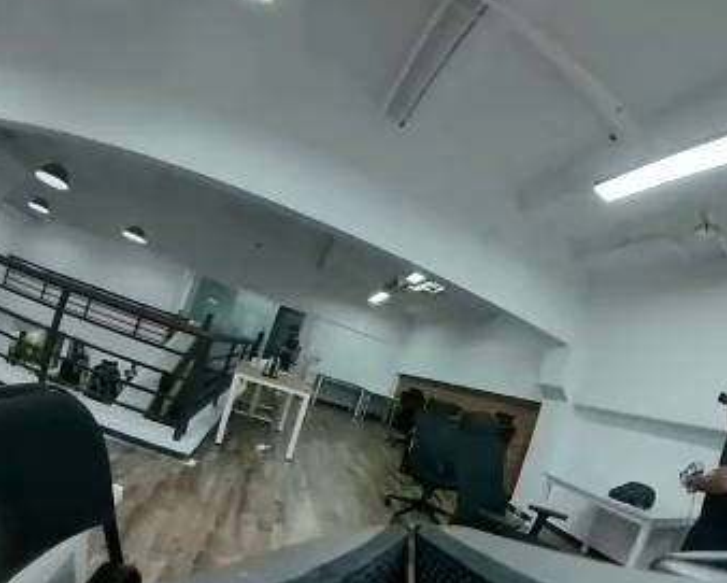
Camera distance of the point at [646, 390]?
I'd say 226.4 cm.

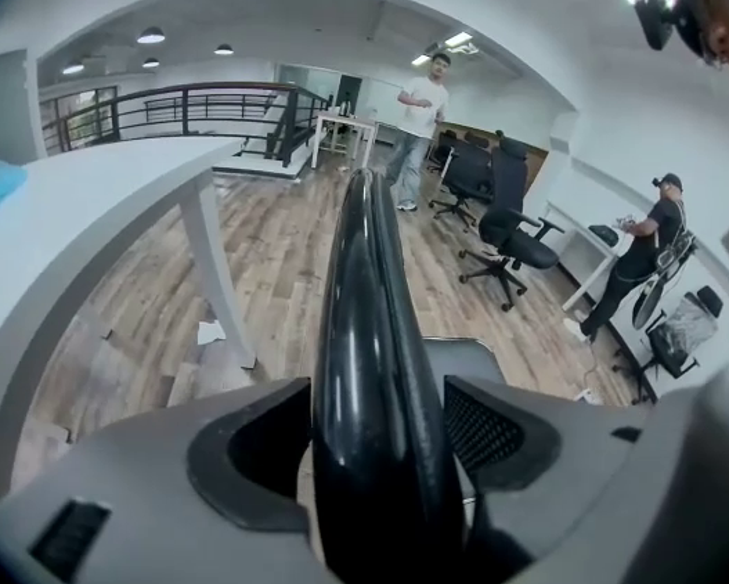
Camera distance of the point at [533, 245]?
I'd say 117.6 cm.

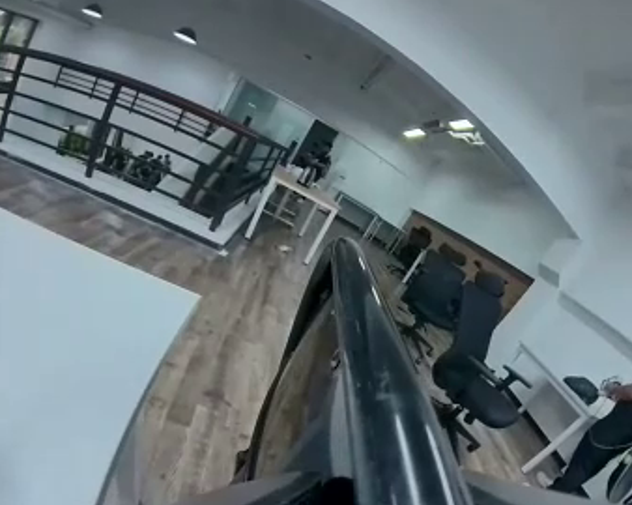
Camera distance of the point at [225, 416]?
I'd say 105.4 cm.

